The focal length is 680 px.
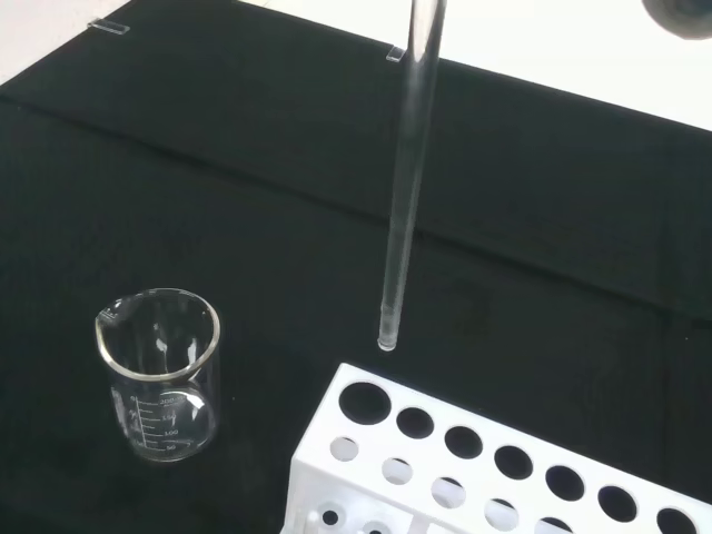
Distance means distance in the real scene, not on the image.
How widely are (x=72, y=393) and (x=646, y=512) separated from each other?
0.370 meters

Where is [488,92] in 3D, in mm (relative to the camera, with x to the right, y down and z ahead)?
(165, -223, 866)

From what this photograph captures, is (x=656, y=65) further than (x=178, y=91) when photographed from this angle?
Yes

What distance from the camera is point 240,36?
34.88 inches

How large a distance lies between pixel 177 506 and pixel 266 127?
437 mm

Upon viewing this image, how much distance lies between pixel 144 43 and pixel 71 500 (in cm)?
59.4

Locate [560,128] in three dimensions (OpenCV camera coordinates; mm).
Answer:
(243, -169, 825)

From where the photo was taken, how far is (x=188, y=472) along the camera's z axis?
444 millimetres

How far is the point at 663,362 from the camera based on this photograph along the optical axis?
0.572 m

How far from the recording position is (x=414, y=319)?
567 mm

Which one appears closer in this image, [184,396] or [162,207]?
[184,396]

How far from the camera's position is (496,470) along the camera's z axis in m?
0.379

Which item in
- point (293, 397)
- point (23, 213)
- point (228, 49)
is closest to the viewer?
point (293, 397)

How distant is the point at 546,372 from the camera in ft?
1.791

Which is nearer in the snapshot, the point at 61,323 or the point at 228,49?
the point at 61,323

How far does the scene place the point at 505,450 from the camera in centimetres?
40.0

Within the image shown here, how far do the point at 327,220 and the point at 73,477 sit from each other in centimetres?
31.5

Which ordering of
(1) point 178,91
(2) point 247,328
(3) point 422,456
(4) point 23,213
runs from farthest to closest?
(1) point 178,91 → (4) point 23,213 → (2) point 247,328 → (3) point 422,456

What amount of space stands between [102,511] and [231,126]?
0.438 m

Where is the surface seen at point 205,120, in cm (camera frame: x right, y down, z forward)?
(-16.5, -15.9, 73.5)

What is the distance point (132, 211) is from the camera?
0.616 metres

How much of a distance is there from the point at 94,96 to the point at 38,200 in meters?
0.181

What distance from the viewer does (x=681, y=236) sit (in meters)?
0.701
